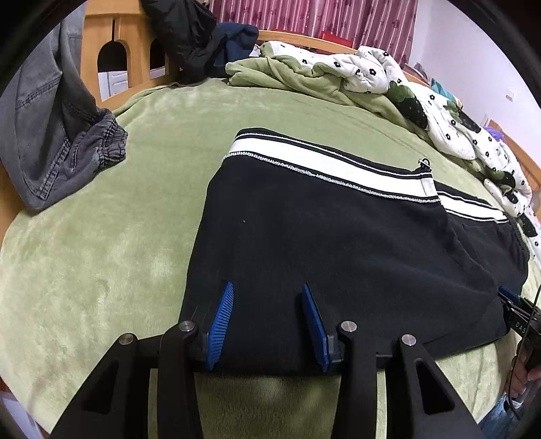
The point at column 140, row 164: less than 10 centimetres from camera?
No.
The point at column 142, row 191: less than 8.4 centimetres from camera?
No.
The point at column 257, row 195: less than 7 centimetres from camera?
No.
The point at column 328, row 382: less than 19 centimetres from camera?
Yes.
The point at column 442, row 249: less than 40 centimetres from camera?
Yes.
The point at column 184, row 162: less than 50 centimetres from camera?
Yes.
